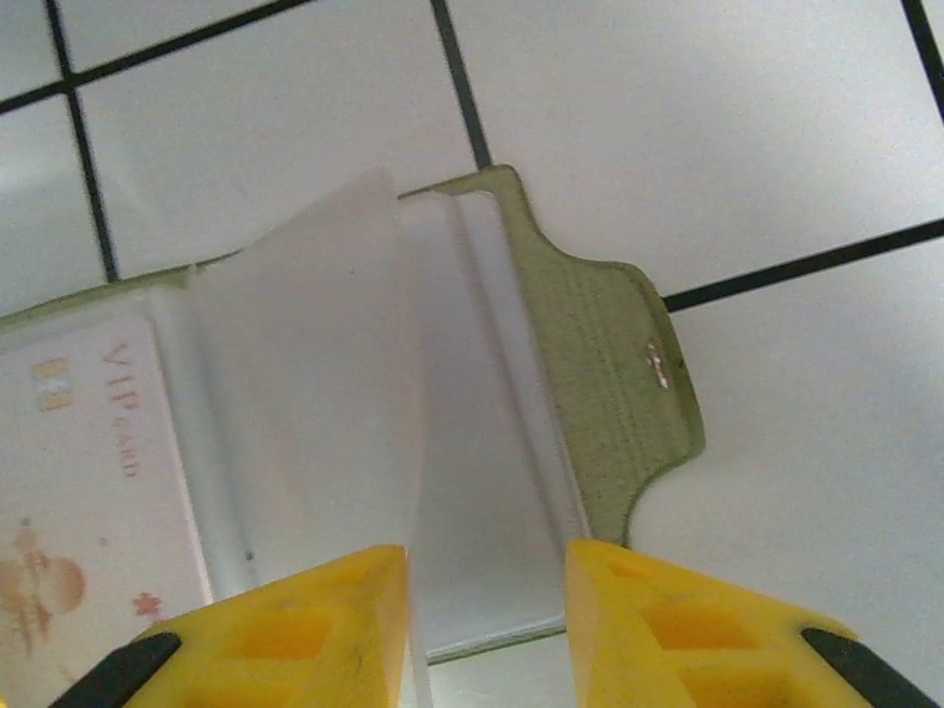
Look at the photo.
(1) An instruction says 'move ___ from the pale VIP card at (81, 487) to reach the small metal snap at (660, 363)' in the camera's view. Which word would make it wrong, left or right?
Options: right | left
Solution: left
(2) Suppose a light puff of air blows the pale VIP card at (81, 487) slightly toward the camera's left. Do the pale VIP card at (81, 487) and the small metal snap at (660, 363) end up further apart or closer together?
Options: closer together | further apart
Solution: further apart
